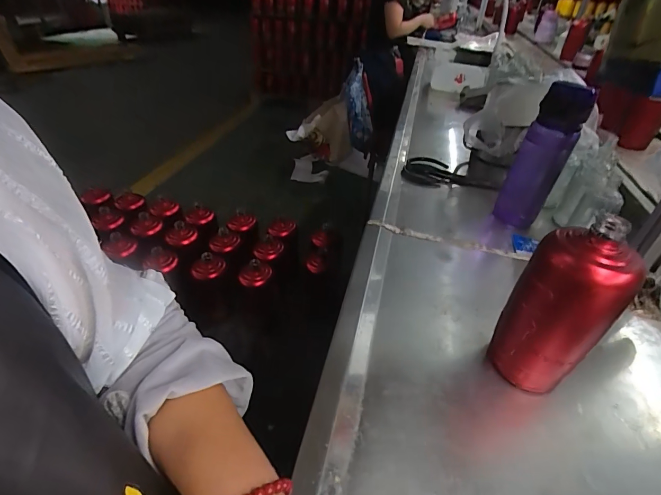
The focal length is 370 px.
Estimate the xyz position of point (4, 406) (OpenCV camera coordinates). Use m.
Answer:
(-0.141, 0.069, 0.162)

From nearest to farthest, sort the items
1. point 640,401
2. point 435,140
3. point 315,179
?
point 640,401
point 435,140
point 315,179

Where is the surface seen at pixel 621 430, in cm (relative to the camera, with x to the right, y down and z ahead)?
(28.5, 18.0, 36.8)

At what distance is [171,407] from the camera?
27.9 cm

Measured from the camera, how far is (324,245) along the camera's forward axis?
3.062 feet

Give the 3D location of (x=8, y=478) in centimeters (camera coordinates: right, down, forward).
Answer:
(-13.1, 9.4, 15.2)

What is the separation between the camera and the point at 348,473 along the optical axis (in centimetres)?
30.9

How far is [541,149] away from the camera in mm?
570

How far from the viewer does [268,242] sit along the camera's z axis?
92.1cm

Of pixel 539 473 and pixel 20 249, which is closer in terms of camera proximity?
pixel 20 249

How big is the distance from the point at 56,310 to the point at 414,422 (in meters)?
0.303

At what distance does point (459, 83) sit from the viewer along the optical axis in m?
1.245

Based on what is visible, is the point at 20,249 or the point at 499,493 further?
the point at 499,493

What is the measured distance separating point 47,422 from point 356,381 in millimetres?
259

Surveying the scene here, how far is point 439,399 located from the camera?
37.5 cm

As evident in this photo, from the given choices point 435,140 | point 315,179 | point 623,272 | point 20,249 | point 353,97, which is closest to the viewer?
point 20,249

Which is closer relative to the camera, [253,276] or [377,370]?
[377,370]

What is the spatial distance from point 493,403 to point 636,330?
0.237 m

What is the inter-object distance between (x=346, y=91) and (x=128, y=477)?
1423mm

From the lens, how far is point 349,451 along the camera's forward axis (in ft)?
1.058

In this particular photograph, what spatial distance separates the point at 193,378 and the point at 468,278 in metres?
0.398

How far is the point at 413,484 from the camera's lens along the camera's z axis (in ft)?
1.015

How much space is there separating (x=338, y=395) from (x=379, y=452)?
60 mm
